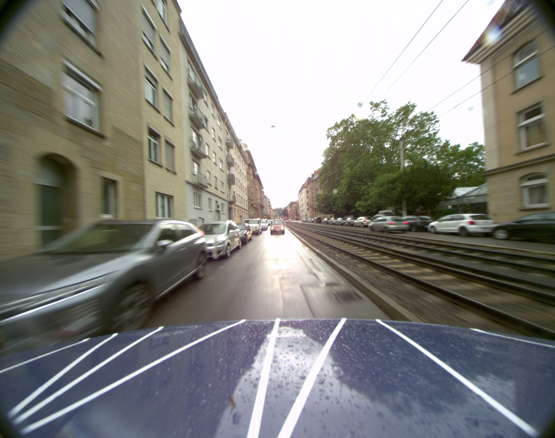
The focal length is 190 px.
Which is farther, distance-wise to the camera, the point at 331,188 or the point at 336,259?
the point at 331,188

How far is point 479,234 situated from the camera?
38.3ft

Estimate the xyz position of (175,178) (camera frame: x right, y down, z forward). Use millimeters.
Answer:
(-6861, -2841, 12998)

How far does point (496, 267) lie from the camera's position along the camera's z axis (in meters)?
6.38

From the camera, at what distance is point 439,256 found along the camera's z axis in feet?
27.3

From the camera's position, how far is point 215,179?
21.8m

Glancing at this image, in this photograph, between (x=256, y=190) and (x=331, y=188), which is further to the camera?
(x=256, y=190)

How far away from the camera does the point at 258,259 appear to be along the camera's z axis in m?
8.49

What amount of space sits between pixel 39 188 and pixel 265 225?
80.9ft

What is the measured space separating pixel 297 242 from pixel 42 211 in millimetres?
13021

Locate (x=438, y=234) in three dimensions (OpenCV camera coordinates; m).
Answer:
(11.76, 0.96, 14.32)

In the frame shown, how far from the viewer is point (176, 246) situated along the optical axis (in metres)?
4.26

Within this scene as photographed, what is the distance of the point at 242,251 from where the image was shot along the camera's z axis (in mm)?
10631

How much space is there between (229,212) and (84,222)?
1969cm

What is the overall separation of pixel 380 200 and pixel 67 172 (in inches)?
1089

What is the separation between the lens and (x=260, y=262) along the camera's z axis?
7.73 metres

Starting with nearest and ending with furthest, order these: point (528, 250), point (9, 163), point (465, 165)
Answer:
point (9, 163)
point (528, 250)
point (465, 165)

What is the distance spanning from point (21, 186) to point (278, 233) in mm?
18103

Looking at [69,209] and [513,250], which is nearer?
[69,209]

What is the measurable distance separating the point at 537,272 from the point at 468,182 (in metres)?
51.9

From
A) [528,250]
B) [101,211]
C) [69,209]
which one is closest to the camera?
[69,209]

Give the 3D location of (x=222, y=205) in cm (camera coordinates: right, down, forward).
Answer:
(-721, -202, 2490)

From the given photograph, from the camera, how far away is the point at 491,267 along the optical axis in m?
6.39
